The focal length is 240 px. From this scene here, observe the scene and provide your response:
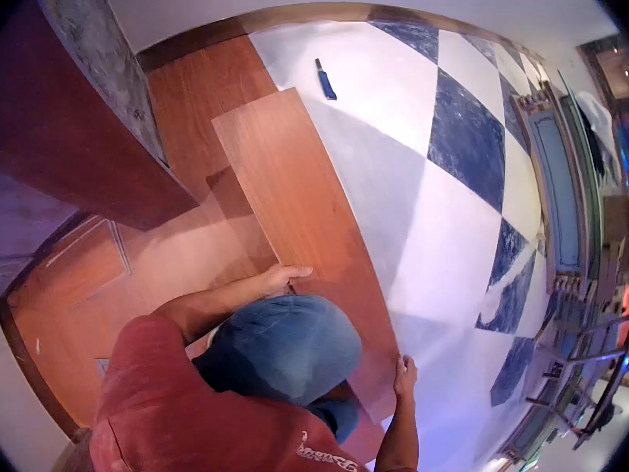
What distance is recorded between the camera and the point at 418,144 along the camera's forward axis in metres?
0.869

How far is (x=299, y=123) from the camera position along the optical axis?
17.91 inches

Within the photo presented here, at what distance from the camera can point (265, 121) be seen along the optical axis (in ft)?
1.420

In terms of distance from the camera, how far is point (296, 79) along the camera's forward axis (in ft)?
2.437

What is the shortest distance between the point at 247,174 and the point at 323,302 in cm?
27.6

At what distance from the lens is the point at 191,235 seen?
64.2 cm

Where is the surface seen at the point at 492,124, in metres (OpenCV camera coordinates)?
(1.057, -0.661, 1.039)

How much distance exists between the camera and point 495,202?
1.023 meters

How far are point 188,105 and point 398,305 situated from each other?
106.9 cm

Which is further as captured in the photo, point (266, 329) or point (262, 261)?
point (262, 261)

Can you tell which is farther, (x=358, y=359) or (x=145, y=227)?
(x=145, y=227)

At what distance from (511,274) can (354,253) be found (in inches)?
48.71

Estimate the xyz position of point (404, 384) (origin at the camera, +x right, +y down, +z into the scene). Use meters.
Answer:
(0.275, 0.445, 0.596)

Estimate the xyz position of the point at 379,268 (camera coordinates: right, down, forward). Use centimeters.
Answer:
(23.2, 11.3, 83.7)

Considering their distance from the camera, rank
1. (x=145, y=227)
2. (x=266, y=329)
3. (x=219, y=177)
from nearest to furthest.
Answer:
1. (x=266, y=329)
2. (x=145, y=227)
3. (x=219, y=177)

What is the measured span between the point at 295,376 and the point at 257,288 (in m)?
0.226

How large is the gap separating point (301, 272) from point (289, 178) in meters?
0.189

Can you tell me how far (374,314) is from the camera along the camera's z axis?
0.570 m

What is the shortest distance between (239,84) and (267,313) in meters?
0.753

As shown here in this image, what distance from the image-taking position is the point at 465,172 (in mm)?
950

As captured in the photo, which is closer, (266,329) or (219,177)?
(266,329)

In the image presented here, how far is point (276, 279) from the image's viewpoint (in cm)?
48.0

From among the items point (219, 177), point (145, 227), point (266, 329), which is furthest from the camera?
point (219, 177)
